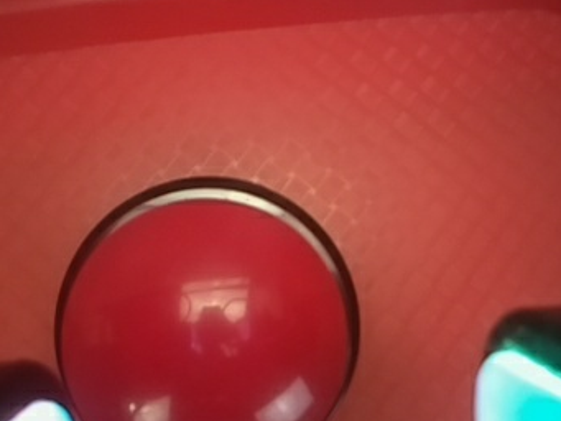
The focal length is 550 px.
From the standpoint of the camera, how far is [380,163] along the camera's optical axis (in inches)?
6.74

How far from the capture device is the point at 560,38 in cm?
17.9

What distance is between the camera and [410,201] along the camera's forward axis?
17.1 centimetres

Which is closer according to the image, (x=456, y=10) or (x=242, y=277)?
(x=242, y=277)

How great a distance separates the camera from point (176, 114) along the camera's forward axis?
0.546 feet

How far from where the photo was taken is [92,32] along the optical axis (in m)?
0.163

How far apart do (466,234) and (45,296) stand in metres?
0.130

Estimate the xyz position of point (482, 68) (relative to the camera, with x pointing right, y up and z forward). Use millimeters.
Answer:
(67, 47, 177)

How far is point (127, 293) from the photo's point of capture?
127 mm

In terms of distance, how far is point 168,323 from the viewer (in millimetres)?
126

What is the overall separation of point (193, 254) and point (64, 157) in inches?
2.41

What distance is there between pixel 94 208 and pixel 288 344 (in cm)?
7.3

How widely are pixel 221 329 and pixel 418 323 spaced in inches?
2.80

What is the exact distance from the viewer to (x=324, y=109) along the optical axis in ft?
0.561

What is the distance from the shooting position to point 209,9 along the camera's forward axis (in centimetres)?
16.3

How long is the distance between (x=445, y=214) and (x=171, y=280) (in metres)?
0.091

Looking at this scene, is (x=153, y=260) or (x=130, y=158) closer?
(x=153, y=260)

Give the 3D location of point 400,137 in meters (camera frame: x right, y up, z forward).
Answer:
(0.038, 0.023, 0.173)

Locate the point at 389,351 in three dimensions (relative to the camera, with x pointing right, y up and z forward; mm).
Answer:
(33, -43, 167)

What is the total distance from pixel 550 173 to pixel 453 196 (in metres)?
0.035

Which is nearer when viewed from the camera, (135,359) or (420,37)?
(135,359)
